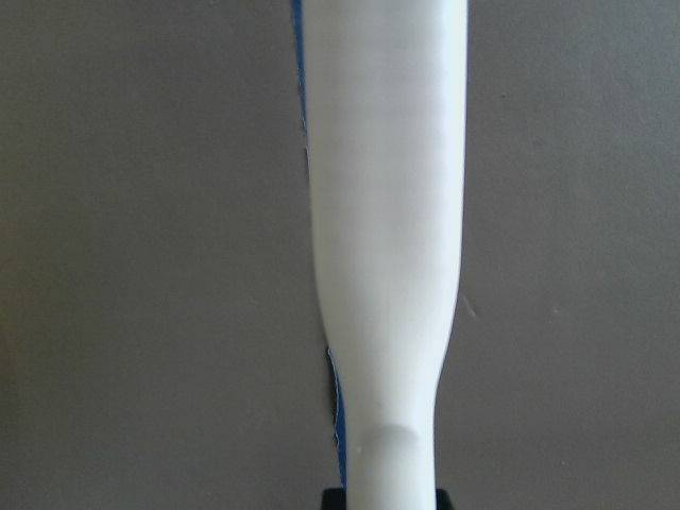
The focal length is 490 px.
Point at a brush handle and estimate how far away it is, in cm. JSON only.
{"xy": [384, 58], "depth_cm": 10.7}
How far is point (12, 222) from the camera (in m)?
0.280
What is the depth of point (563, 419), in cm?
27.7
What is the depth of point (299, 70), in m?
0.256
